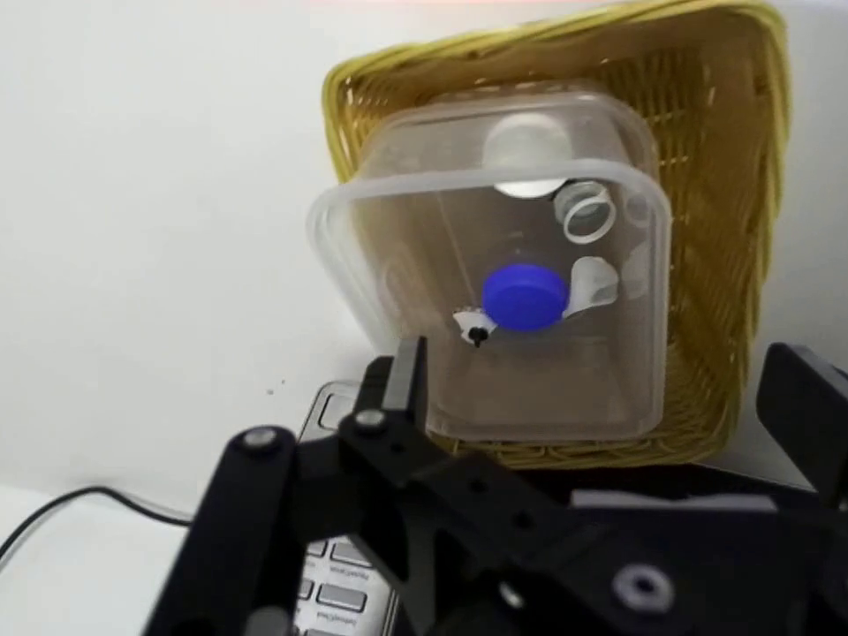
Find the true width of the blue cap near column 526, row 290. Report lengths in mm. 39 mm
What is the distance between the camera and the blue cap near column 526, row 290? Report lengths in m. 0.275 m
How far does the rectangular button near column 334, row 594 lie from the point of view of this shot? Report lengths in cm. 30.2 cm
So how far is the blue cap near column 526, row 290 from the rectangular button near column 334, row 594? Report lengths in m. 0.179 m
